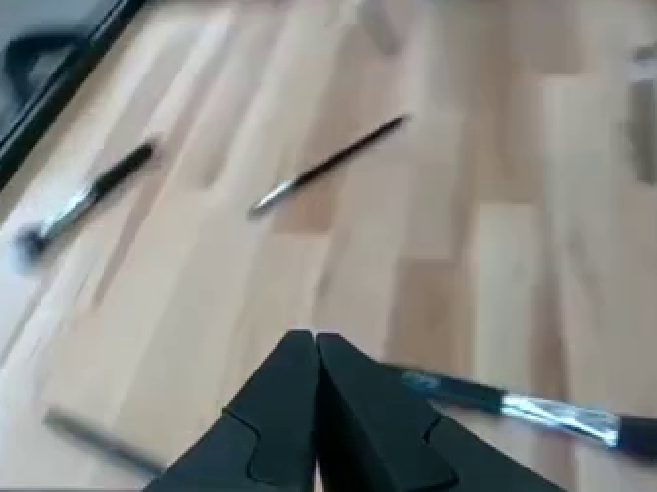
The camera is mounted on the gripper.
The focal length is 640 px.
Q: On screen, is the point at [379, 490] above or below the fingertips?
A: below
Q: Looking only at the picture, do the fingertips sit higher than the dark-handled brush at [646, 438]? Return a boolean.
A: true
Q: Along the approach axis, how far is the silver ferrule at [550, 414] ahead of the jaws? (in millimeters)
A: 150
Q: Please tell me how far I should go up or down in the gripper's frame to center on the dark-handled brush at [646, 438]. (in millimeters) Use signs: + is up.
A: -109
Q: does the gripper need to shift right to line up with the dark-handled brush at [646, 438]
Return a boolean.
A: true
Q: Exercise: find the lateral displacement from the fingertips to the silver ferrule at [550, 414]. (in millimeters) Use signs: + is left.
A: -119
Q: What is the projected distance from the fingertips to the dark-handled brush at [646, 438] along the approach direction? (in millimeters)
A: 132
